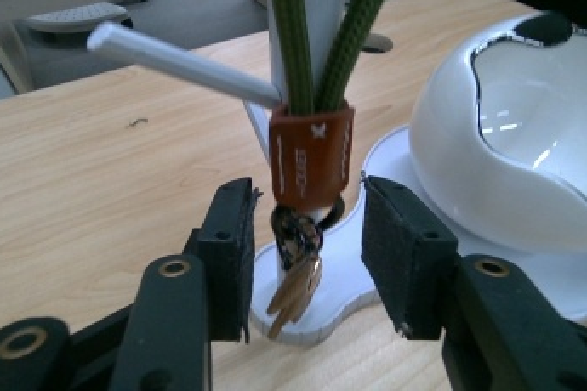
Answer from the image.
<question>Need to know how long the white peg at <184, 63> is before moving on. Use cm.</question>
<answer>Around 5.2 cm, longest side.</answer>
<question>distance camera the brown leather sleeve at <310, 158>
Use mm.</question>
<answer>110 mm.</answer>
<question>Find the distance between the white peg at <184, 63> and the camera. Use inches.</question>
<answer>It's 3.7 in away.</answer>
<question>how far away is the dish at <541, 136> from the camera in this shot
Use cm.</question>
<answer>Depth: 24.1 cm.</answer>
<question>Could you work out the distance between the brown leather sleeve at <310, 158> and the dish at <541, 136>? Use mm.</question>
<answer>It comes to 213 mm.</answer>
